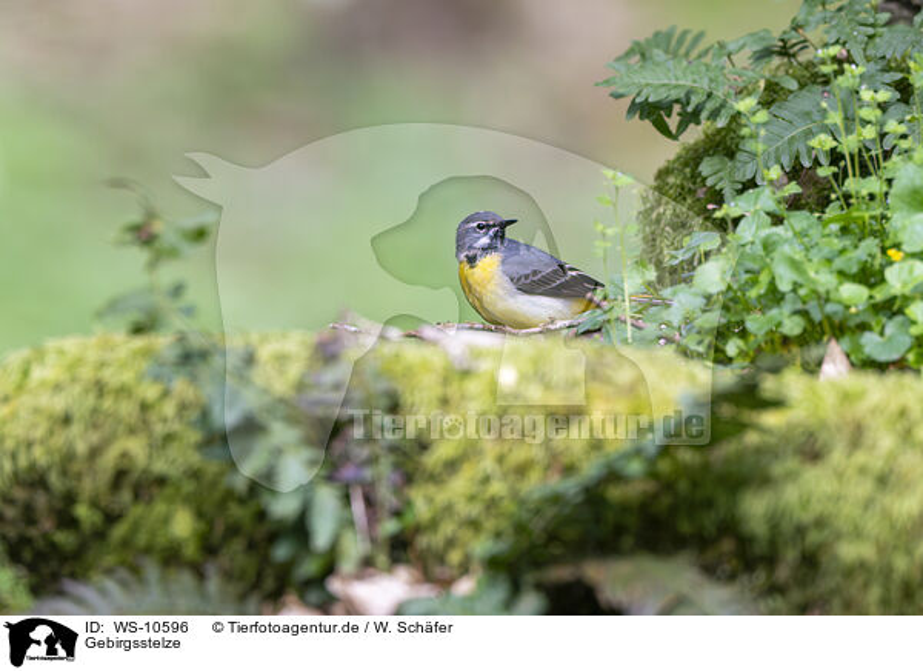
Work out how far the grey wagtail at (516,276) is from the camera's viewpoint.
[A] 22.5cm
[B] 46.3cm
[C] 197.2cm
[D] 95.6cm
[D]
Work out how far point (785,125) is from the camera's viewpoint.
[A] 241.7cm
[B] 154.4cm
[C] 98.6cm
[C]
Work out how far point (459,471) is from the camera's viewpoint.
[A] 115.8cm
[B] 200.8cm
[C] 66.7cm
[C]
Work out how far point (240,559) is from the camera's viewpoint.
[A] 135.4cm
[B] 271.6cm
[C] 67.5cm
[C]
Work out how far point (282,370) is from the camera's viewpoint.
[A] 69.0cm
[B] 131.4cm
[A]
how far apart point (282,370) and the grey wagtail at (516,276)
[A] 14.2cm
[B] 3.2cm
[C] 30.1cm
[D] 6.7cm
[C]
